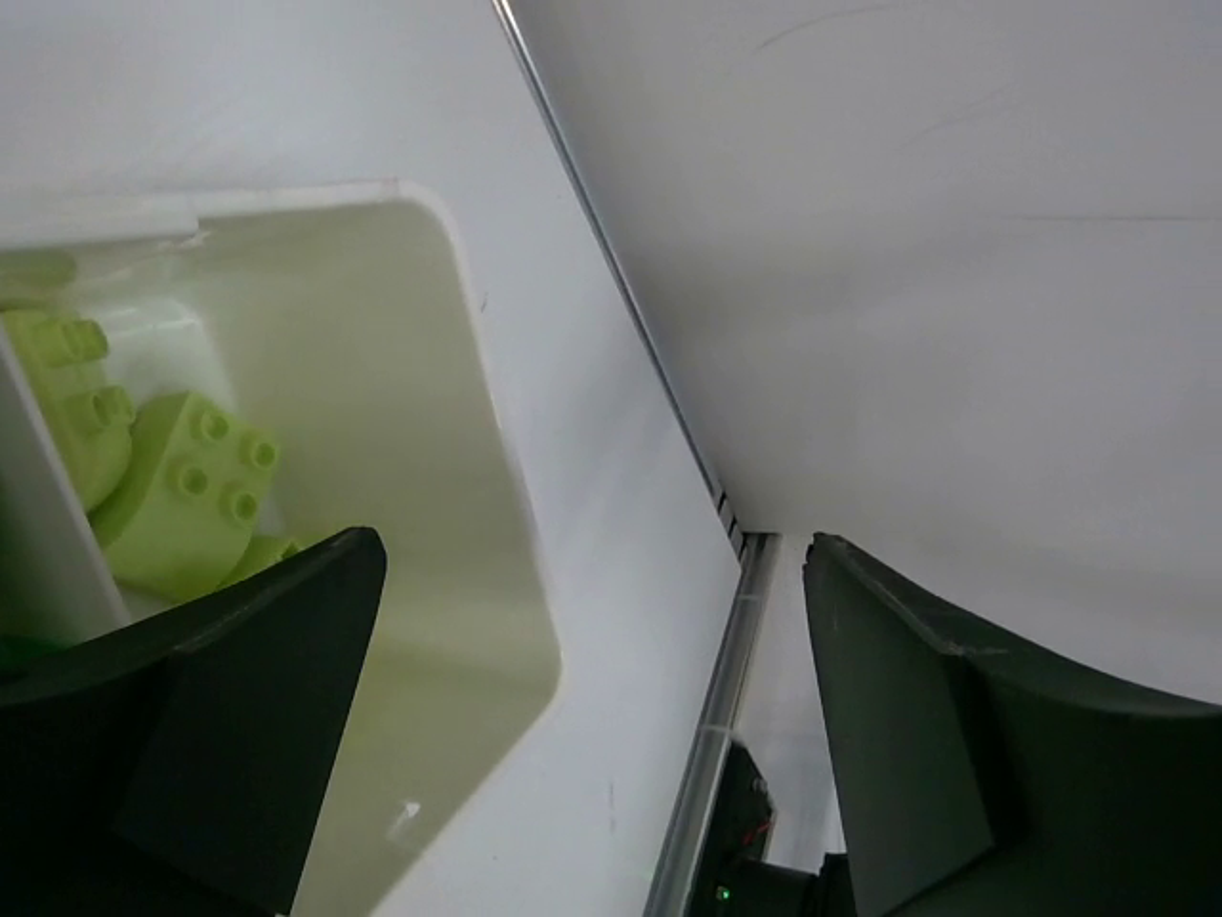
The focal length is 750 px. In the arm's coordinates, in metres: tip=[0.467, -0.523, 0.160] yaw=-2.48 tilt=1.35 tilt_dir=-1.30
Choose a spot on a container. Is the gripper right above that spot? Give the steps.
Container: at (312, 306)
Spot straight below the gripper: (197, 575)
Offset right in the picture ≈ -0.007 m (measured parallel to the ground, though from here the point appears right of the landing spot)
Offset up in the picture ≈ 0.069 m
Picture right, in the arm's axes = (cos(yaw), sin(yaw)) = (cos(-2.48), sin(-2.48)) = (-0.789, -0.614)
Picture up, in the arm's axes = (-sin(yaw), cos(yaw)) = (0.614, -0.789)
Move = offset right × picture right + offset up × picture up = -0.007 × (-0.789, -0.614) + 0.069 × (0.614, -0.789) = (0.048, -0.050) m
Target = tip + move = (0.467, -0.523) + (0.048, -0.050) = (0.515, -0.573) m
Distance to move = √(0.048² + (-0.050)²) = 0.069 m
Lined up (within 0.02 m)? 0.069 ≥ 0.02, so no
